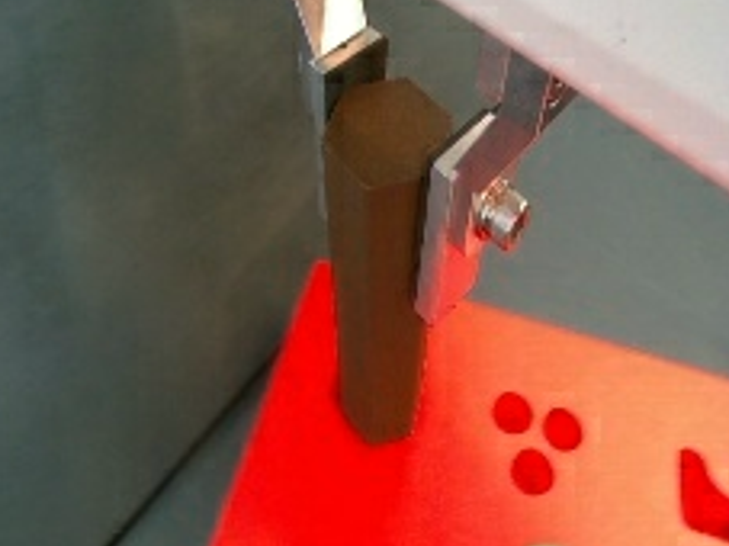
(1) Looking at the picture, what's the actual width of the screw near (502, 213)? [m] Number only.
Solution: 0.012
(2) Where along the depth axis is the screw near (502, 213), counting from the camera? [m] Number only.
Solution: 0.109
